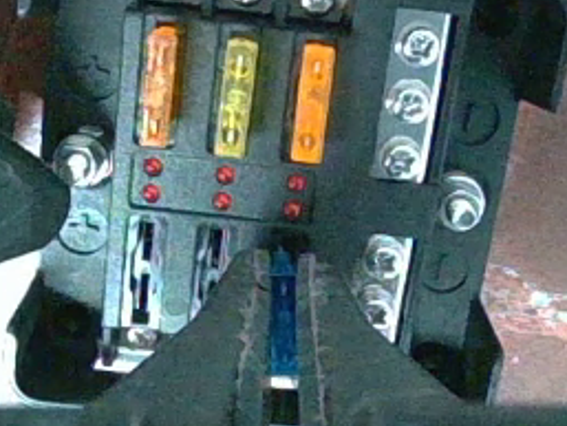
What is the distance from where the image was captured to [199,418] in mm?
79

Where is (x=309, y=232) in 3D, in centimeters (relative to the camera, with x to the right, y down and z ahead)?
(0.5, 0.3, 15.3)

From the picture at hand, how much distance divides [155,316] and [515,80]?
0.078 m

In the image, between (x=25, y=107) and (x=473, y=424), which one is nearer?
(x=473, y=424)

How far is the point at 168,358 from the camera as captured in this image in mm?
97

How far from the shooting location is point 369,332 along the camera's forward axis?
0.343ft

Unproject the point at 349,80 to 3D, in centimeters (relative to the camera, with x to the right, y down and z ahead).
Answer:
(1.1, -2.2, 14.4)

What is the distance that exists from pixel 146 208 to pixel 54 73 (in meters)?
0.030

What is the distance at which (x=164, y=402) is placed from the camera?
3.29 inches

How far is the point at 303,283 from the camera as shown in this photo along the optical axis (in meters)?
0.133

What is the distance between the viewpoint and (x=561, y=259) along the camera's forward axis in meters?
0.183

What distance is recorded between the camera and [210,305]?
116 mm

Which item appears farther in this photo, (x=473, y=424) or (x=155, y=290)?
(x=155, y=290)

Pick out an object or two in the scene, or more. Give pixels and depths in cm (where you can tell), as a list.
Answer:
- small blue fuse (285, 277)
- black fuse box (245, 182): 15.0 cm

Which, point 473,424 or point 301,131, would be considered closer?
point 473,424

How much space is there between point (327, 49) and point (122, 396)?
0.230 feet

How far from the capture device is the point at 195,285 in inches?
6.16

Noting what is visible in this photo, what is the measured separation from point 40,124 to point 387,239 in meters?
0.071
